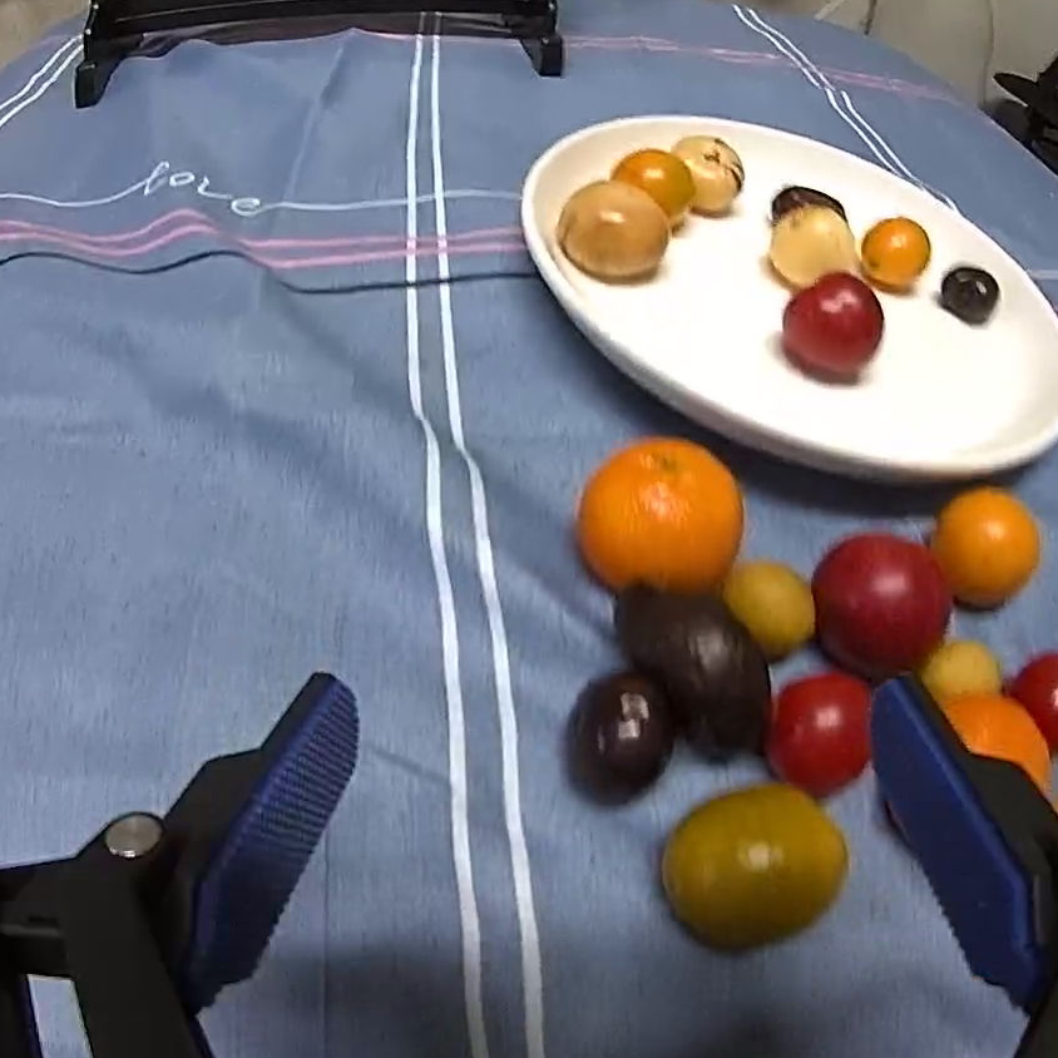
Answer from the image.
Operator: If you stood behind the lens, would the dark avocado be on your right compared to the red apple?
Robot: No.
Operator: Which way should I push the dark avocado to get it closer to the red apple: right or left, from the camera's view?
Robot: Right.
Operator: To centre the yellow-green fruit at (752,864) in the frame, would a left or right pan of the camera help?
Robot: Right.
